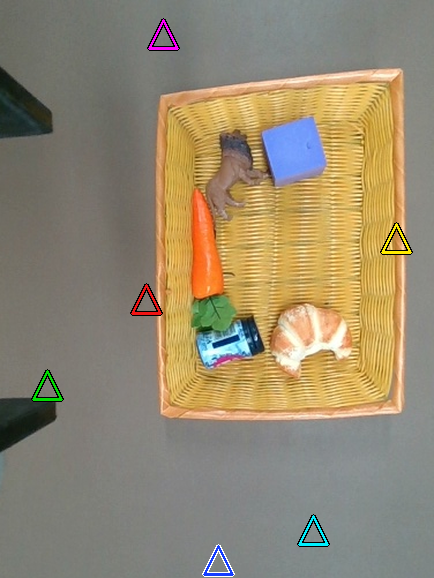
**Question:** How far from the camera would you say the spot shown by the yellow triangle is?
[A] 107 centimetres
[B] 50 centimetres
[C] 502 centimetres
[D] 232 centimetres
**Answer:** B

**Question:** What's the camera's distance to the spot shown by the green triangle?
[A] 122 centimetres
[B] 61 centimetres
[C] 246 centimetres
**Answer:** B

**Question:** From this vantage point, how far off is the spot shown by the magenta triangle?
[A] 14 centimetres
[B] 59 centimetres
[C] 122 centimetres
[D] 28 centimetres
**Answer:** B

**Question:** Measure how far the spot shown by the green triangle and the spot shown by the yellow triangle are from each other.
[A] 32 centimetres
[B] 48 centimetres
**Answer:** B

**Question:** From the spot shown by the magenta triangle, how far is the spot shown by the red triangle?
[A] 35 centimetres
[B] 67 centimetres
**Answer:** A

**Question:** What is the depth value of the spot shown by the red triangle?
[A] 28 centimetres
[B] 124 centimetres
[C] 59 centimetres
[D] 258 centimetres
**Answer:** C

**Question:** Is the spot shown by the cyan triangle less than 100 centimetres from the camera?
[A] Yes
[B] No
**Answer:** A

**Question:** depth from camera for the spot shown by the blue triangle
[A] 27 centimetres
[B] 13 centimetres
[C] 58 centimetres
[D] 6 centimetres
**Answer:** C

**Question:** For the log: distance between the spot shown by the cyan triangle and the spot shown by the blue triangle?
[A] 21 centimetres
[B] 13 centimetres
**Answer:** B

